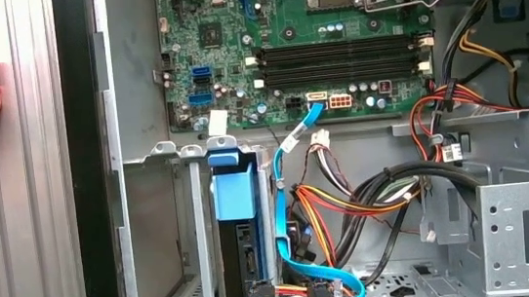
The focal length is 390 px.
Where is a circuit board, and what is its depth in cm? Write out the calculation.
Pixel: (266, 36)
Edges: (159, 27), (430, 14)
Size in the image = √((430 - 159)² + (27 - 14)²) = 271 px
Real size ≈ 24.6 cm
Depth = focal length · real size / size in the image = 390 · 24.6 / 271 = 35.4 cm
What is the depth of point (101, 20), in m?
0.21
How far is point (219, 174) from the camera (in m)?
0.23
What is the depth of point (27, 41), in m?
0.39
